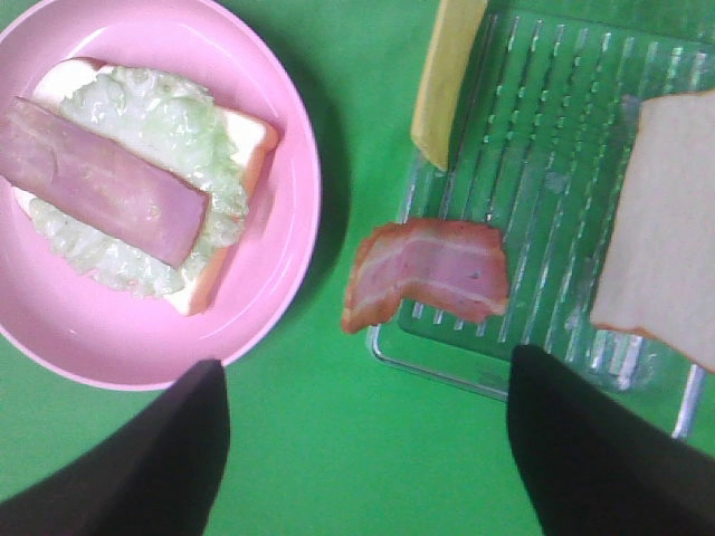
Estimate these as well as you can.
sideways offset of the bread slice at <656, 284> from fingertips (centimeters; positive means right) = 12.0
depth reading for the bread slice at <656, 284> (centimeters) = 22.2
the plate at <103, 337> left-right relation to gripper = left
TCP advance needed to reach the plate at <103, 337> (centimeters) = 17.6
